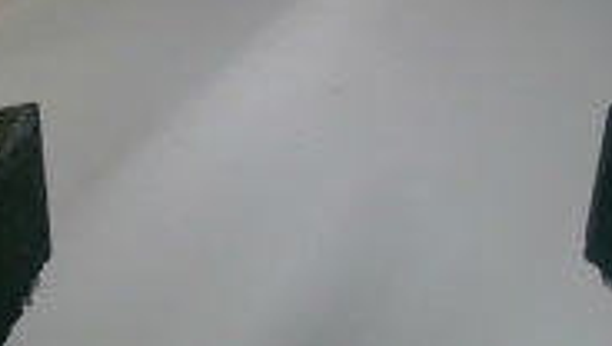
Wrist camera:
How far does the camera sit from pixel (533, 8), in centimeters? 29.1 centimeters
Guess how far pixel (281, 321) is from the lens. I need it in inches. 8.0 inches
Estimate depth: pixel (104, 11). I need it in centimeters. 26.5 centimeters
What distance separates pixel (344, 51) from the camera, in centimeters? 26.6 centimeters
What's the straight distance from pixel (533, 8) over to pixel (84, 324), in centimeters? 20.8 centimeters
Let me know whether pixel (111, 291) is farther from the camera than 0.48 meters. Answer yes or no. no
